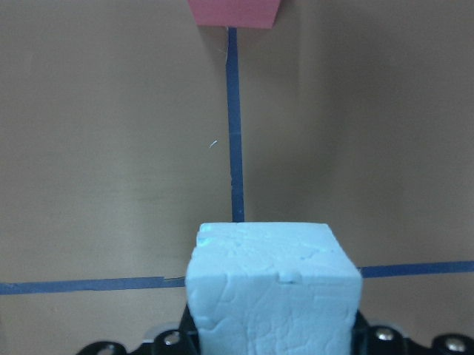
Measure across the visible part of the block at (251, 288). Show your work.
Physical size ≈ 6.0 cm
Edge pixels: (187, 288), (361, 288)
Size in the image = 361 - 187 = 174 px
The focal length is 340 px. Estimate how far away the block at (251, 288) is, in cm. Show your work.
Depth = focal length × physical size / size in the image = 340 × 6.0 / 174 = 11.7 cm
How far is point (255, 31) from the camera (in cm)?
26.7
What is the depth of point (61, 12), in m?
0.264
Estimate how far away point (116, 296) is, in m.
0.290
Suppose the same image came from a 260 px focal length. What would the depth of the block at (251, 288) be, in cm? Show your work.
Depth = focal length × physical size / size in the image = 260 × 6.0 / 174 = 9.0 cm
